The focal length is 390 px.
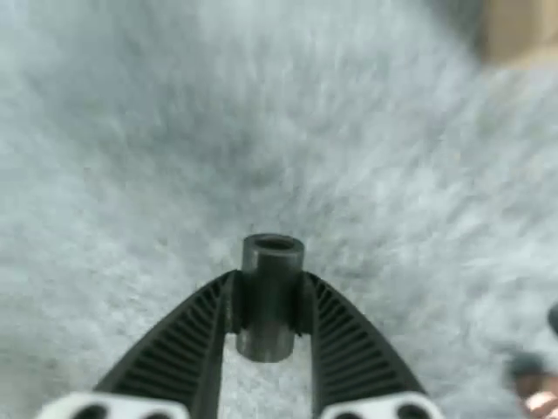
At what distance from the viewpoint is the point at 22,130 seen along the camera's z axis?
0.185 metres

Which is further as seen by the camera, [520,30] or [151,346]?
[520,30]

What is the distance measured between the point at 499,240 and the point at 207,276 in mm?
123

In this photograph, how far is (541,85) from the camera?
0.134m

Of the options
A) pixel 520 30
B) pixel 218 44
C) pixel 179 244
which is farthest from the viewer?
pixel 179 244

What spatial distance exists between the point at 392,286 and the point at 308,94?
85mm

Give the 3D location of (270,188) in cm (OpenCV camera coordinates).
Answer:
(-0.8, -0.9, 16.5)

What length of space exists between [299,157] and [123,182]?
0.083 metres

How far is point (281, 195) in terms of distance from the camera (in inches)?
6.49

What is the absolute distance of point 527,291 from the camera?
0.152 m

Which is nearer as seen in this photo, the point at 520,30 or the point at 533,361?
the point at 520,30

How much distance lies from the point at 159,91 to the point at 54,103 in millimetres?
53

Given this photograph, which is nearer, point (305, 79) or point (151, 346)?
point (151, 346)

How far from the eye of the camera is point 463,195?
14.8 centimetres

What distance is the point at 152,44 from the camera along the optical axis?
0.524ft

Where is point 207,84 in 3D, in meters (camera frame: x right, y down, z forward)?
(-0.033, -0.051, 0.159)

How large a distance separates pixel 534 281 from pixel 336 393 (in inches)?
4.29

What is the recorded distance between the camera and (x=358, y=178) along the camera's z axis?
0.511ft

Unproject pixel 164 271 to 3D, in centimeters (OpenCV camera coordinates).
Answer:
(-5.9, 2.9, 18.8)

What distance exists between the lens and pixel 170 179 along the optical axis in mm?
175

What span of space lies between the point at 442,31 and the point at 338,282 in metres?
0.103

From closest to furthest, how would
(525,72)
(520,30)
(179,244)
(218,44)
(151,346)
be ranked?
(151,346), (520,30), (525,72), (218,44), (179,244)

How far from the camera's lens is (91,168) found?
0.598 feet
